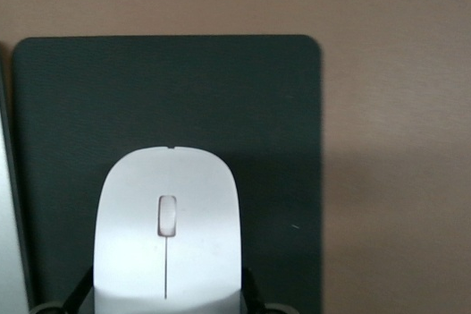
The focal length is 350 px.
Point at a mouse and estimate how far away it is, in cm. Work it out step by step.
Position in the image: (167, 258)
Opposite edges: (94, 260), (240, 260)
Apparent size = 240 - 94 = 146 px
Actual size ~ 5.5 cm
Depth = focal length * actual size / apparent size = 350 * 5.5 / 146 = 13.2 cm
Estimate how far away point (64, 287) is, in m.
0.18
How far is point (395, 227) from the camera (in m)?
0.19
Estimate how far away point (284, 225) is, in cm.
18.5
